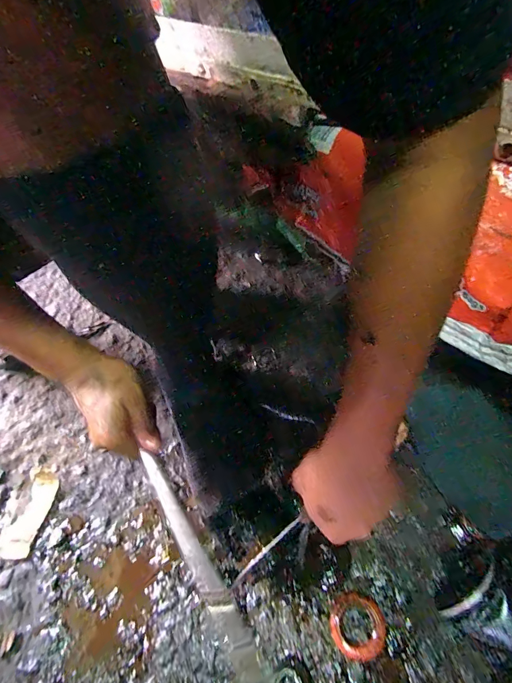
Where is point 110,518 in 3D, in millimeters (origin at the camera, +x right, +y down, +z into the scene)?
(-182, 222, 468)

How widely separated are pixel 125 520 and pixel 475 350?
0.456 m

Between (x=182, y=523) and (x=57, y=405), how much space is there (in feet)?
0.862

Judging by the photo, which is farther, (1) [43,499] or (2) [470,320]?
(1) [43,499]

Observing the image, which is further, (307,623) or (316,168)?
(316,168)

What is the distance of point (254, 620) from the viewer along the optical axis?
394 millimetres

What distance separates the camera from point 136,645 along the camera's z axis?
39.4 cm

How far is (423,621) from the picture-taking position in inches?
14.85

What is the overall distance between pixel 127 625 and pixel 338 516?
271 mm

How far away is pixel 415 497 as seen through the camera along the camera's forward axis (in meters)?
0.440

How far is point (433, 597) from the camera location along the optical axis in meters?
0.387

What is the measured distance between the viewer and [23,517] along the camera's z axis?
0.472m

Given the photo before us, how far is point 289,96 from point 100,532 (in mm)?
575

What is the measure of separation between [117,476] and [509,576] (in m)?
0.465

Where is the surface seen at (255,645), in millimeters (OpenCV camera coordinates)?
(-1, 313, 384)

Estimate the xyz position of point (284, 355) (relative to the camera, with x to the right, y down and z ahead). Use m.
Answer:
(0.041, 0.020, 0.542)

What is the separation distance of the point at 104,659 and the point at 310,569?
23.5 cm

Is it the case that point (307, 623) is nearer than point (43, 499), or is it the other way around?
point (307, 623)

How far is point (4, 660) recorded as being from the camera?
394mm

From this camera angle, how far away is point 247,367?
21.30 inches

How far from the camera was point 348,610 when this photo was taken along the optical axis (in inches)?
15.43
